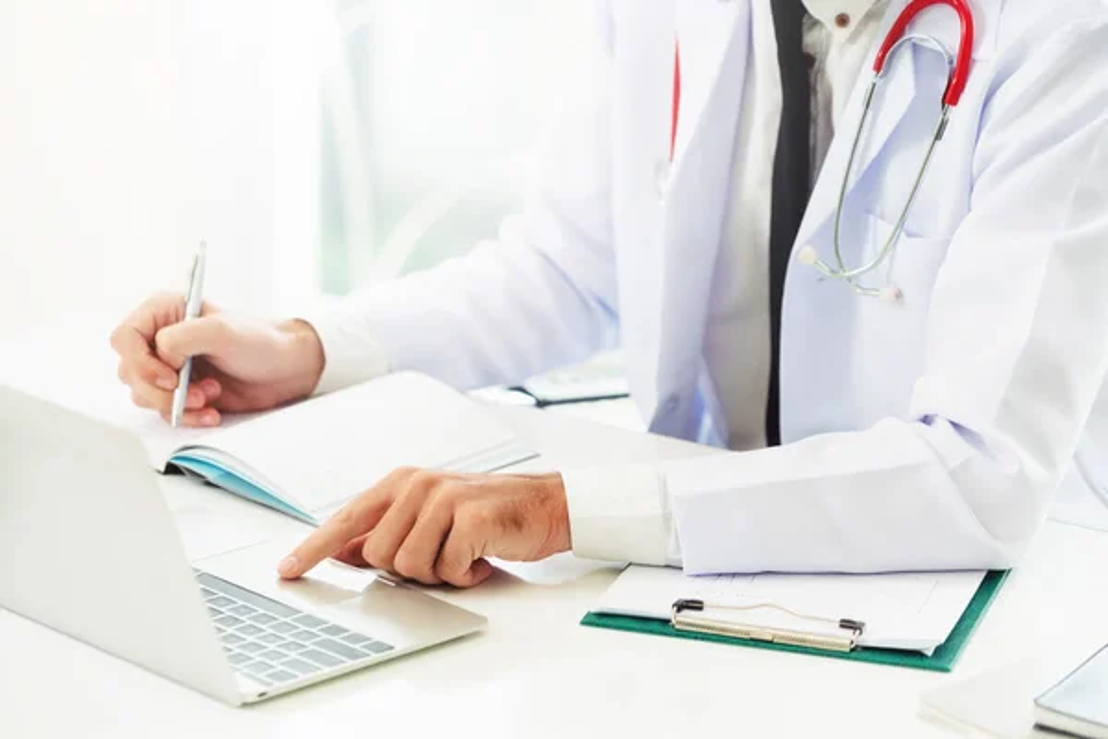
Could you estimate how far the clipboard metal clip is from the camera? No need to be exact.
~1.3m.
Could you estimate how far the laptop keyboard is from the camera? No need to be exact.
~1.3m.
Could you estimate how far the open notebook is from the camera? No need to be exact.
~1.6m.
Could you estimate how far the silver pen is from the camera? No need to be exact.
~1.7m.
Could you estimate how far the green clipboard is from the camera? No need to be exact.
~1.3m.
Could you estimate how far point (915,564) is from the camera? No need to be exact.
~1.4m.
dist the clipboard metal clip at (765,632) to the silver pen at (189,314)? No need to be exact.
~0.6m.
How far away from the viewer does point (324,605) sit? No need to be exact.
~1.3m.
